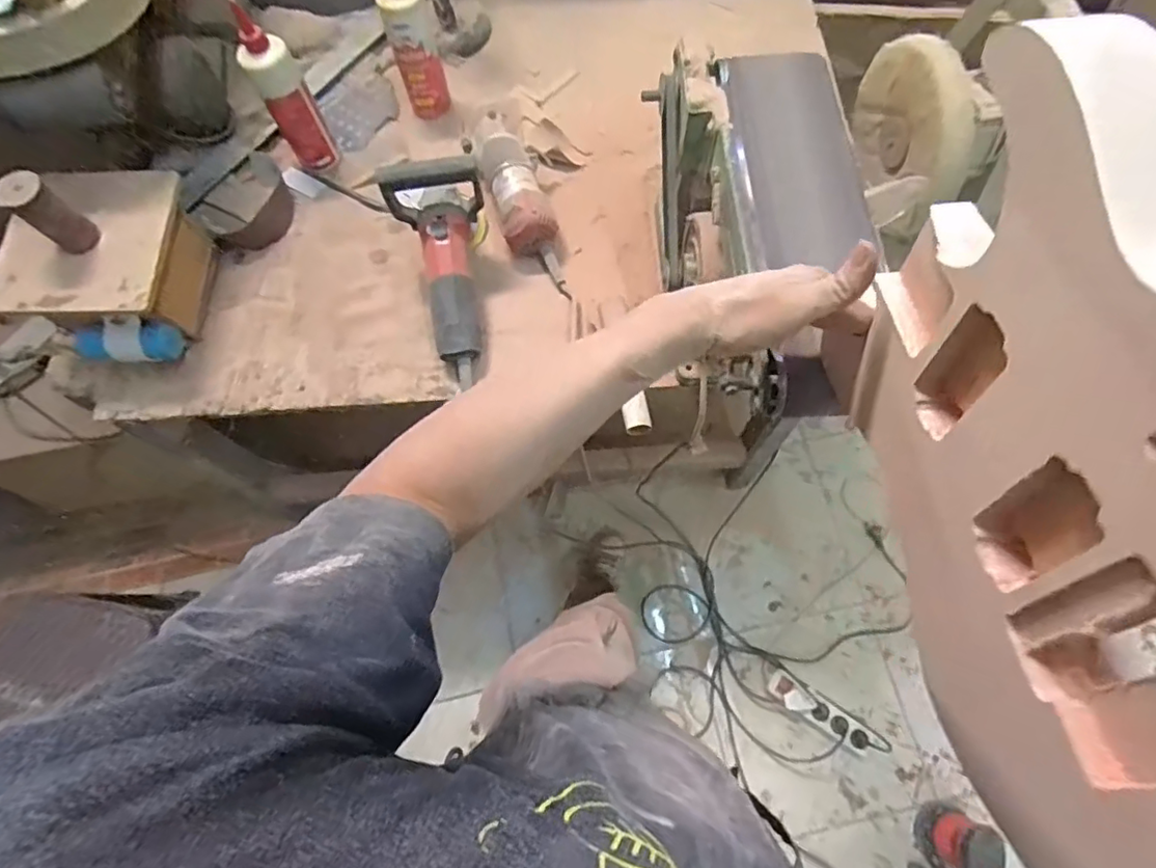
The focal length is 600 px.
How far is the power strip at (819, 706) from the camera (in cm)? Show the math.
Edges: (769, 678), (869, 747)
Actual span across the line of sight ≈ 25.8 cm
Span in the image = √((869 - 769)² + (747 - 678)²) = 121 px
Distance from the camera = focal length × actual span / span in the image = 600 × 25.8 / 121 = 127.9 cm
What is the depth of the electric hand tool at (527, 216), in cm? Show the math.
Edges: (494, 112), (563, 294)
Actual span across the line of sight ≈ 28.1 cm
Span in the image = √((563 - 494)² + (294 - 112)²) = 195 px
Distance from the camera = focal length × actual span / span in the image = 600 × 28.1 / 195 = 86.5 cm
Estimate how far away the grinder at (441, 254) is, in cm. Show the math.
Edges: (389, 164), (470, 387)
Actual span across the line of sight ≈ 30.9 cm
Span in the image = √((470 - 389)² + (387 - 164)²) = 237 px
Distance from the camera = focal length × actual span / span in the image = 600 × 30.9 / 237 = 78.2 cm
